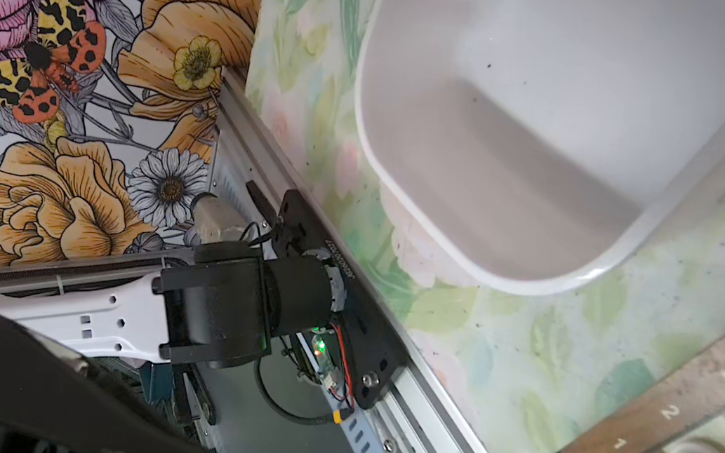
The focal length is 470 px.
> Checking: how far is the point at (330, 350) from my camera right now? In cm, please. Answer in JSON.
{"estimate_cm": 42.1}
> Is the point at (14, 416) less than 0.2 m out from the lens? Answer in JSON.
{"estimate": true}
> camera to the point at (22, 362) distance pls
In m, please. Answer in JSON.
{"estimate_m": 0.084}
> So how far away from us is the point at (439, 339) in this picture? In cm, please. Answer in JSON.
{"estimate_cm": 33.0}
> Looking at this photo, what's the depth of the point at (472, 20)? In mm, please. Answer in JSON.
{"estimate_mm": 295}
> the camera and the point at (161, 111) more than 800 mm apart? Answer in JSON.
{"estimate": false}
